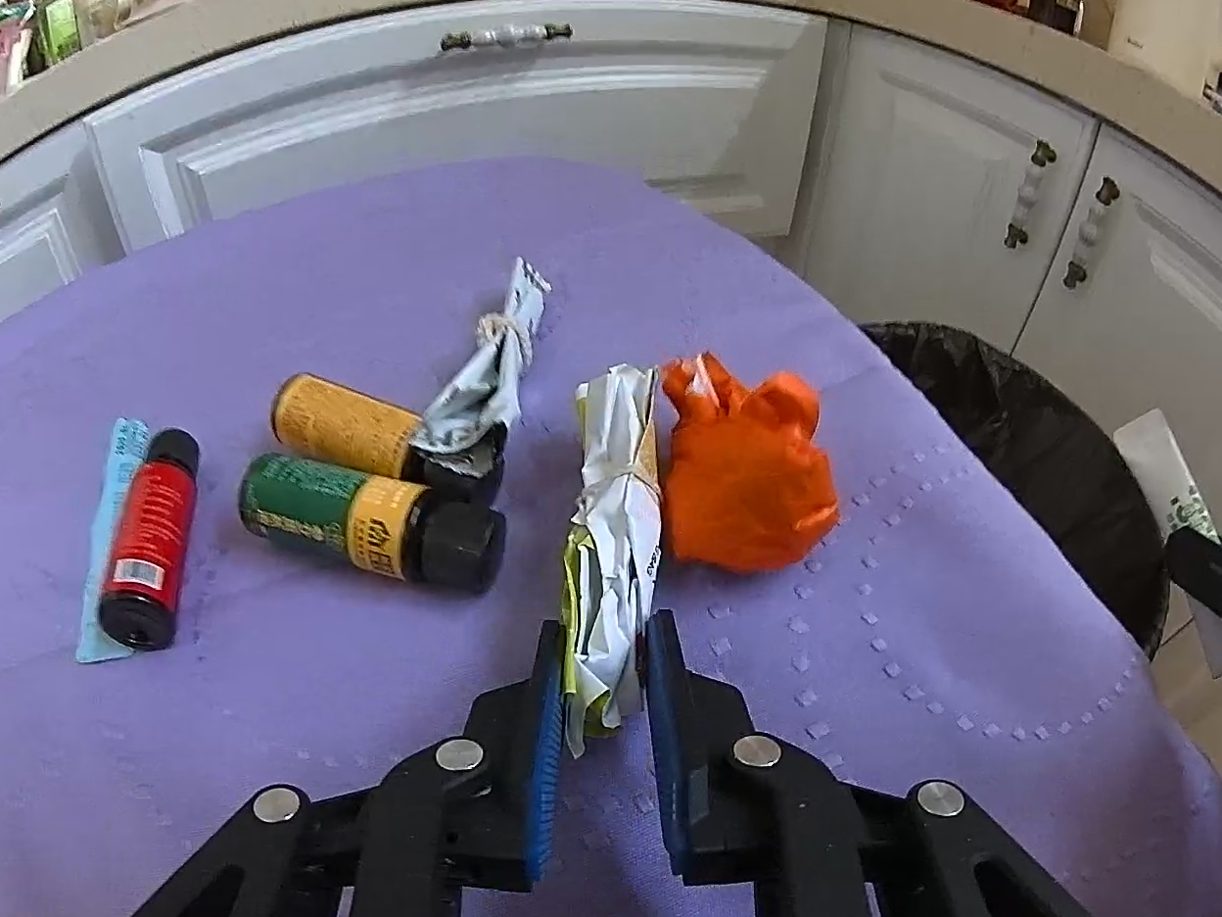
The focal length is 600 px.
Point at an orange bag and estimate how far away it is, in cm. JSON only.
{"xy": [746, 492], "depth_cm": 12.5}
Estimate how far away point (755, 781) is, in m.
0.071
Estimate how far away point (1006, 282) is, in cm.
48.5
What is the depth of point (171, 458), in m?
0.146
